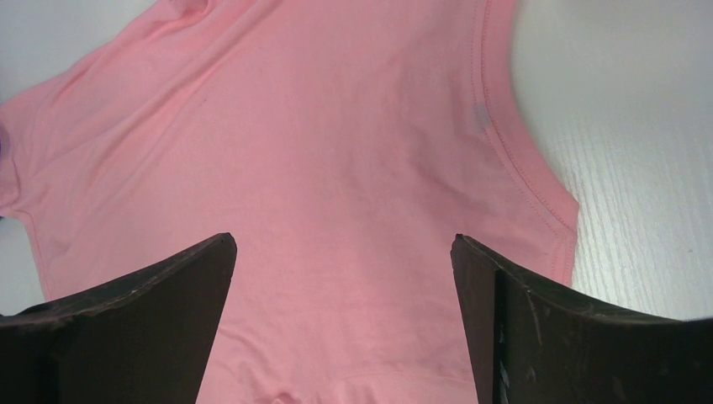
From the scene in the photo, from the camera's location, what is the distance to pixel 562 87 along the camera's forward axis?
20.8 centimetres

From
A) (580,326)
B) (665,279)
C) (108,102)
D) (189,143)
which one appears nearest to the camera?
(580,326)

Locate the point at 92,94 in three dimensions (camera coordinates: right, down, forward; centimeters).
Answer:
(-28.4, -11.5, 38.9)

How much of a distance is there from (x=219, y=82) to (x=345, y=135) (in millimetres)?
131

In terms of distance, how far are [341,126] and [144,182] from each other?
233 mm

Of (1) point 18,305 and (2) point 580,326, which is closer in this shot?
(2) point 580,326

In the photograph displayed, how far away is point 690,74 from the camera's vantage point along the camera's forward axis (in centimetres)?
18.4

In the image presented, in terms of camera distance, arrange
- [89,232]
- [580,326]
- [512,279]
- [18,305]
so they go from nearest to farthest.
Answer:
[580,326] < [512,279] < [89,232] < [18,305]

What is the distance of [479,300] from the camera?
0.367ft

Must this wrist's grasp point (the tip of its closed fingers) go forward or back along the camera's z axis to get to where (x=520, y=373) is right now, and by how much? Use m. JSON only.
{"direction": "back", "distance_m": 0.065}

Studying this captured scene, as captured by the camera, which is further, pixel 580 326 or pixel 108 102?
pixel 108 102

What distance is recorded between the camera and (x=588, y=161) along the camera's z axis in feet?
0.68

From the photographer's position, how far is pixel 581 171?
0.21 meters

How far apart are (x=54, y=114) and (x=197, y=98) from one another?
9.29 inches

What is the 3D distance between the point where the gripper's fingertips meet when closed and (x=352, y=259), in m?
0.13

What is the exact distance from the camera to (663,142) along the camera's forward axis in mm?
191

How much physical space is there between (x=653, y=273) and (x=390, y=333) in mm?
168

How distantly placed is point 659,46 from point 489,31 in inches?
3.41

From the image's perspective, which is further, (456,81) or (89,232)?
(89,232)

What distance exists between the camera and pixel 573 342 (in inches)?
2.49

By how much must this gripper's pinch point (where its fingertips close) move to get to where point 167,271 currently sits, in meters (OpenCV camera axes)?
(-0.046, 0.002, -0.049)

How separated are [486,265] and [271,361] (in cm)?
27.4

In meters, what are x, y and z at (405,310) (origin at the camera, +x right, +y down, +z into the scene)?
(0.039, 0.081, 0.263)

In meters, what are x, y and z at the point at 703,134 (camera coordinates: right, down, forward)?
(0.181, -0.034, 0.184)

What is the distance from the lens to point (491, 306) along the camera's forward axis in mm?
102

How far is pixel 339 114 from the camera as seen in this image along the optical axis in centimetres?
26.8

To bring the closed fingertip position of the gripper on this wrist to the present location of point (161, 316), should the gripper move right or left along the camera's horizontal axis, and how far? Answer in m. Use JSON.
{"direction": "left", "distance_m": 0.044}
